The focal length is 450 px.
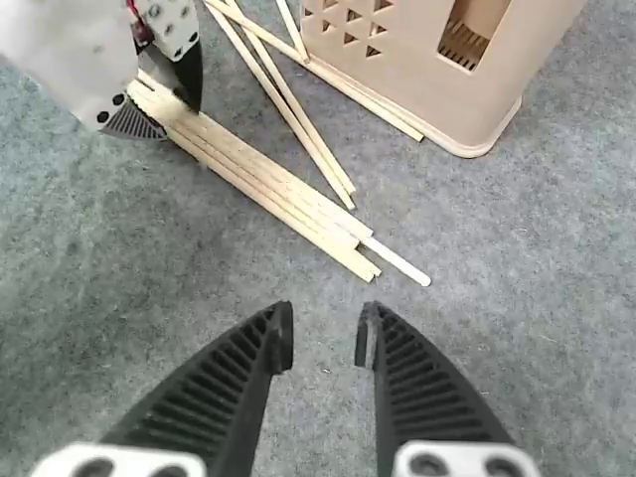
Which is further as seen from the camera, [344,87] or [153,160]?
[344,87]

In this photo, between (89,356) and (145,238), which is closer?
(89,356)

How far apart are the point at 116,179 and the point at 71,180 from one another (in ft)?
0.08

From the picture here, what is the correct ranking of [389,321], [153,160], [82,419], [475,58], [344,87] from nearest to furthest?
[389,321]
[82,419]
[475,58]
[153,160]
[344,87]

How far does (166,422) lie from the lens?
8.1cm

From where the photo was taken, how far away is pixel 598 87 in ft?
1.02

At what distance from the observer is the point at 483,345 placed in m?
0.23

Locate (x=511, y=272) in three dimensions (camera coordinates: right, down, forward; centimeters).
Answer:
(10.1, 1.8, 24.7)

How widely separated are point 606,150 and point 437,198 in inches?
4.79

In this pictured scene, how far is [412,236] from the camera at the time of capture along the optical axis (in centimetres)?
25.2

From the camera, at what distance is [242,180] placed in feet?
0.84

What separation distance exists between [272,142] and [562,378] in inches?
7.99

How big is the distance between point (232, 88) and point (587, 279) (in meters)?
0.24

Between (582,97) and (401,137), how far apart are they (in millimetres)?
134

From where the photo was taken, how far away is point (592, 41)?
1.087 ft

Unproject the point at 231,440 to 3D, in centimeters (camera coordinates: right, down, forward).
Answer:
(-1.7, 3.6, 8.0)

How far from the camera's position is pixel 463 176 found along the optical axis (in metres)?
0.27

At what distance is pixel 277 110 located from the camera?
0.28m

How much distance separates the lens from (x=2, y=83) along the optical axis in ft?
0.90

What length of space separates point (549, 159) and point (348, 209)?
0.13 meters

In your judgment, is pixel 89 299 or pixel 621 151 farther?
pixel 621 151

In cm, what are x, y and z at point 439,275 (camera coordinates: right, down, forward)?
(6.1, 2.0, 24.3)

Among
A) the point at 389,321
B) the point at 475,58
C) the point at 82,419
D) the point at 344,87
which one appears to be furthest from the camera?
the point at 344,87
